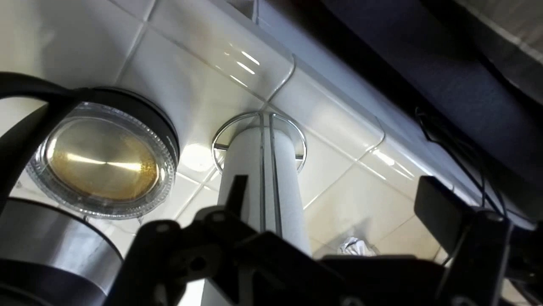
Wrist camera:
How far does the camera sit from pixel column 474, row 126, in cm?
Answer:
Approximately 75.0 centimetres.
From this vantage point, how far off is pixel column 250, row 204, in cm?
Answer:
It's roughly 25.9 centimetres from the lens.
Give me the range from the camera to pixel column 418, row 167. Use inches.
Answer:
Close to 17.3 inches.
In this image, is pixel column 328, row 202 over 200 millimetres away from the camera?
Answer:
Yep
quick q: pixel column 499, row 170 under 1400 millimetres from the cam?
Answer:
Yep
